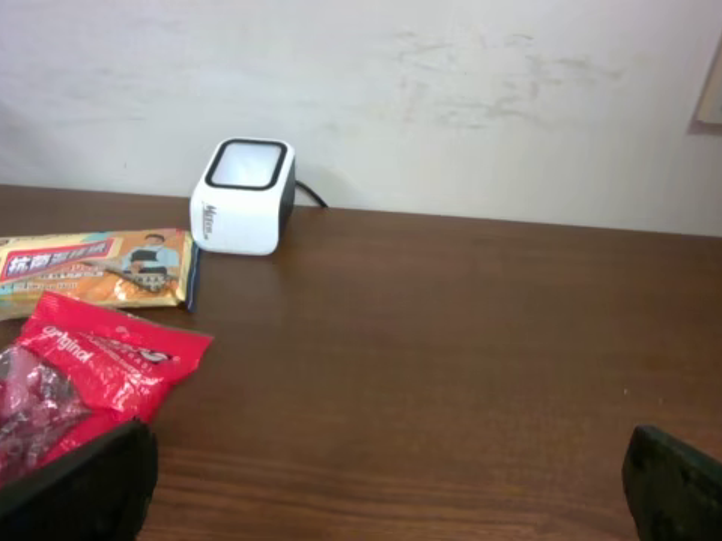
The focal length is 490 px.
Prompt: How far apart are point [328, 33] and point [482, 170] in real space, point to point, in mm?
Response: Roughly 243 millimetres.

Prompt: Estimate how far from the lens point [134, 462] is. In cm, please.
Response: Roughly 9.0 centimetres.

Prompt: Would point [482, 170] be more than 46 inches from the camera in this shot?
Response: No.

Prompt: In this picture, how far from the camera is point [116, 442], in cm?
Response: Roughly 8.5 centimetres.

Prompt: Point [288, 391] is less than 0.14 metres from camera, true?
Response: No.

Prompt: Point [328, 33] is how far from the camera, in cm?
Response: Roughly 54.6 centimetres.

